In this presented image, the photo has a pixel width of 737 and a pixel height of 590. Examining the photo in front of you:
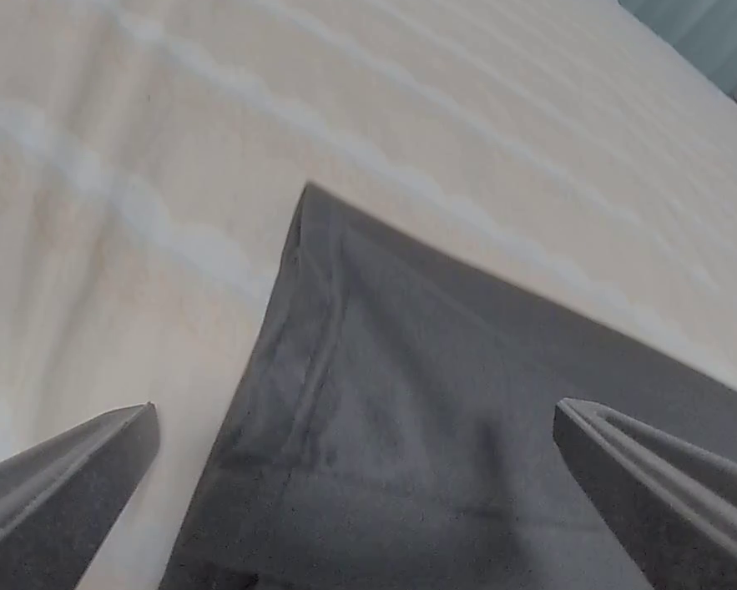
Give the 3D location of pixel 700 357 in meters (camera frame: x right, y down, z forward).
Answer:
(0.193, 0.045, 0.221)

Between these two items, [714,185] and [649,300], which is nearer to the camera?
[649,300]

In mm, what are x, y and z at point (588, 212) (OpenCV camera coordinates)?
(129, -44, 234)

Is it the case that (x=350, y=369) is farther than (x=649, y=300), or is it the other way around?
(x=649, y=300)

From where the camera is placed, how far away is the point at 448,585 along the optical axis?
0.108 meters

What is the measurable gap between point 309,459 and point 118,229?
0.274ft

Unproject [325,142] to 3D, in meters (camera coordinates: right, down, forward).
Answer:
(-0.018, -0.061, 0.167)

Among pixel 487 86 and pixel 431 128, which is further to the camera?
pixel 487 86

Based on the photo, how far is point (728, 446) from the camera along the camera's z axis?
18.1 cm

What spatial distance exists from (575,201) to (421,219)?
0.388 feet

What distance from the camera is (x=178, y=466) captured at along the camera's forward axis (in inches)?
3.88

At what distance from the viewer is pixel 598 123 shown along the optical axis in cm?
31.1

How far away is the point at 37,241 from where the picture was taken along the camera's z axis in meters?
0.101

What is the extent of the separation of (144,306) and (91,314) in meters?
0.014

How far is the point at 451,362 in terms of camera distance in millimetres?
146

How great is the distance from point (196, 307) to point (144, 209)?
0.116 feet

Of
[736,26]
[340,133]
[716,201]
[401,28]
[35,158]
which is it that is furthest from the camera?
[736,26]

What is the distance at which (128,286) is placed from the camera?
110 mm

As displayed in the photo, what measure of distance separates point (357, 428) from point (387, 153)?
0.116 metres

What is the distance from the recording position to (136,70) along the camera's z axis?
0.458 ft

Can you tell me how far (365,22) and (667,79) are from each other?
0.657 meters

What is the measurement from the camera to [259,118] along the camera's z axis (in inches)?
6.16

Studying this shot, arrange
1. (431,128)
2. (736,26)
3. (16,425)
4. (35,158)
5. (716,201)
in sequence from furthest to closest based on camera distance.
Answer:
(736,26) > (716,201) > (431,128) > (35,158) > (16,425)
